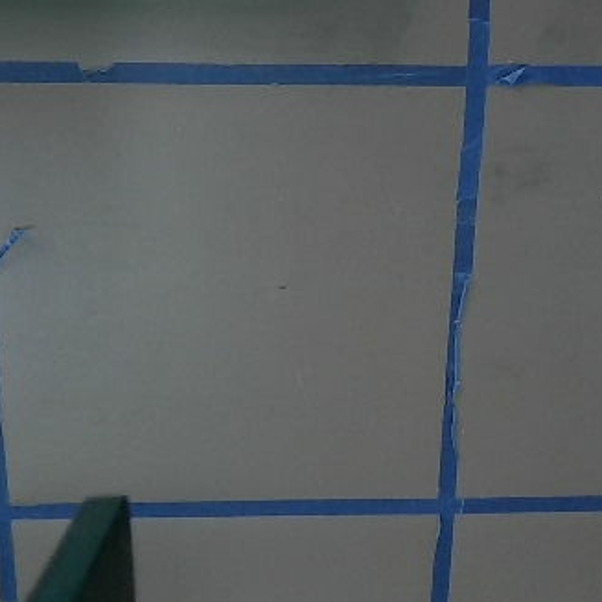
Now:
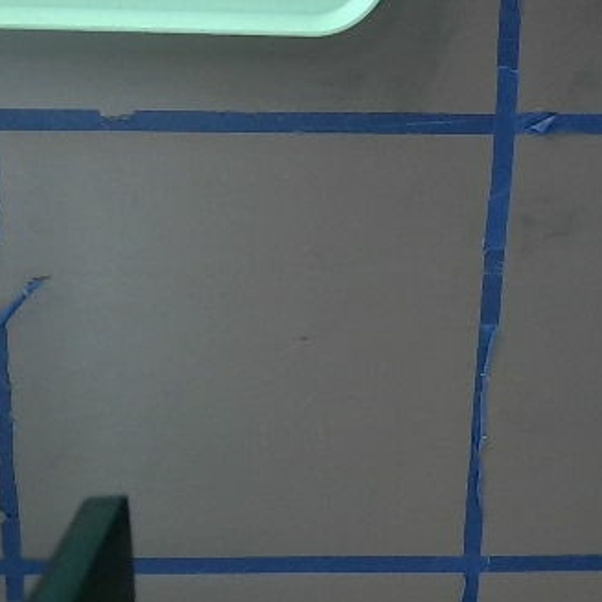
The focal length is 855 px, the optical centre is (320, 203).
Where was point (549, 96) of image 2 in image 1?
[520, 48]
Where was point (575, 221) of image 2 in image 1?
[545, 171]
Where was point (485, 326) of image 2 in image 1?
[458, 274]
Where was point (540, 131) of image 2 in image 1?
[510, 83]
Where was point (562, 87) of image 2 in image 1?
[532, 39]
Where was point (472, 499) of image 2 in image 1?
[446, 443]
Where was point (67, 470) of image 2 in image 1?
[52, 417]
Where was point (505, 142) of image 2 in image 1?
[477, 94]
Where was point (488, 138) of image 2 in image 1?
[461, 90]
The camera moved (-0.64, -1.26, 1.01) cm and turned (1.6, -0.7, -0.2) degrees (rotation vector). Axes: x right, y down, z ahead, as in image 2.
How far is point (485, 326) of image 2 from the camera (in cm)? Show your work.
In image 1: (458, 274)
Lens distortion: small
Without the rotation = (458, 274) rotated by (-1.6, 0.7, 0.2) degrees = (469, 299)
Parallax in y = 299 - 326 = -27 px
Pixels from centre = 299 - 203 = 96 px
Depth = (focal length × move down - pixels from centre × move ahead) / parallax = (855 × (-1.26) - 96 × 1.01) / (-27) = (-1077.3 - 96.96) / (-27) = -1174.26 / (-27) = 43.5 cm
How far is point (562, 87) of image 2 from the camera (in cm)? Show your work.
In image 1: (532, 39)
Lens distortion: small
Without the rotation = (532, 39) rotated by (-1.6, 0.7, 0.2) degrees = (543, 64)
Parallax in y = 64 - 87 = -23 px
Pixels from centre = 64 - 203 = -139 px
Depth = (focal length × move down - pixels from centre × move ahead) / parallax = (855 × (-1.26) - (-139) × 1.01) / (-23) = (-1077.3 - (-140.39)) / (-23) = -936.91 / (-23) = 40.7 cm
